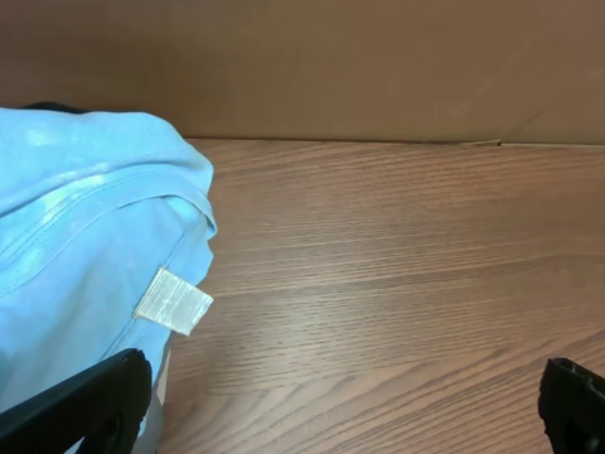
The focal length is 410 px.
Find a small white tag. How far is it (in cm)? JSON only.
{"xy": [175, 303], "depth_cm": 23.1}
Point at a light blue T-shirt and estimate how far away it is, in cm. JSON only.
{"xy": [57, 252], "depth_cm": 20.7}
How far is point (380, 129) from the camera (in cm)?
46.6
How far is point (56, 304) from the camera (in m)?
0.204
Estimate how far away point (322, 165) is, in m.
0.461
